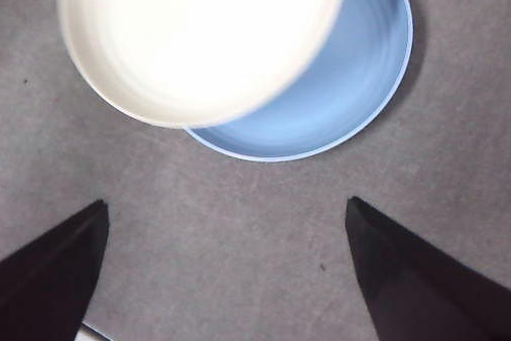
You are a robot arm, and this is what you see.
Prompt: With respect to the gripper, is the blue plate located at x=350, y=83 located on the left or on the right?
Response: right

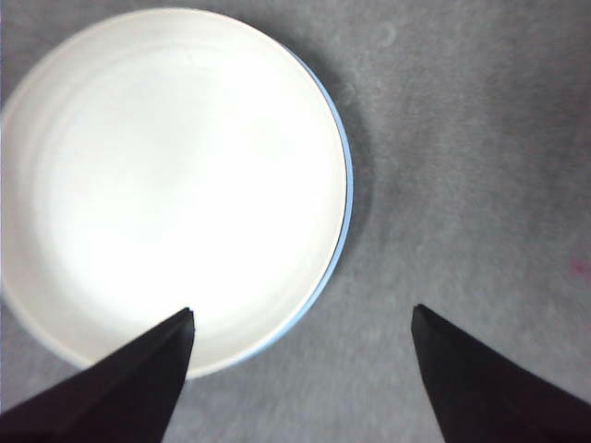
Prompt: With respect to the gripper, is the white plate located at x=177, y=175 located on the left or on the right?
Response: left

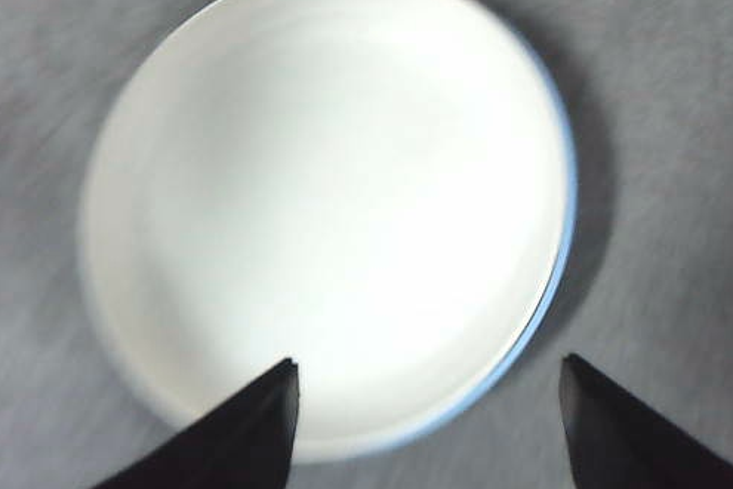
Prompt: With respect to the gripper, is the white plate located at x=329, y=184 located on the left or on the right?
Response: left

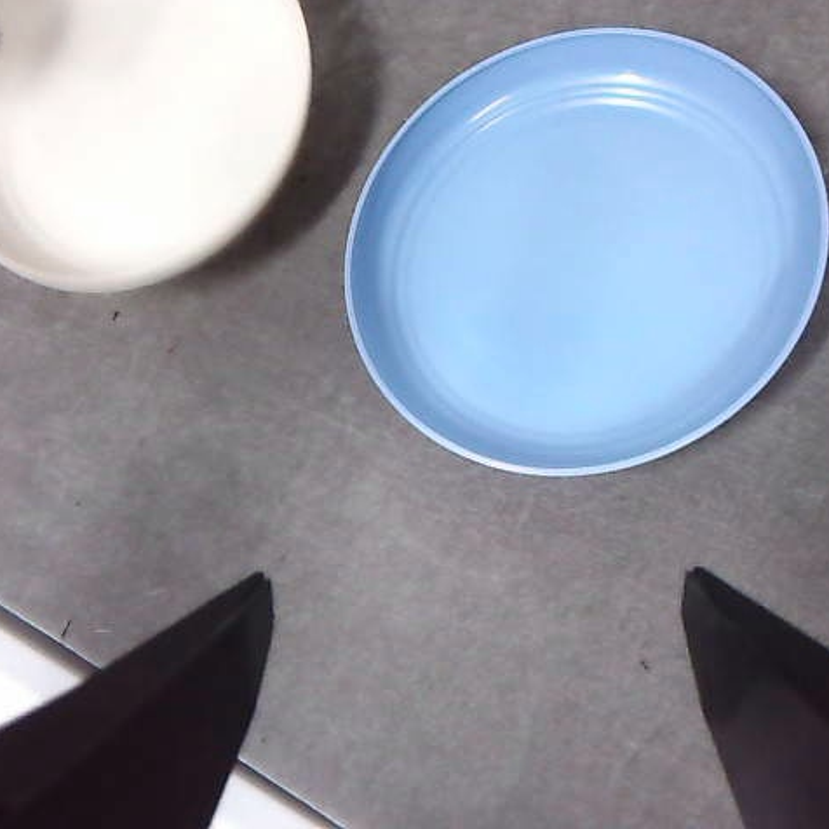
Prompt: With respect to the gripper, is the blue plate located at x=589, y=237 located on the left or on the right?
Response: right

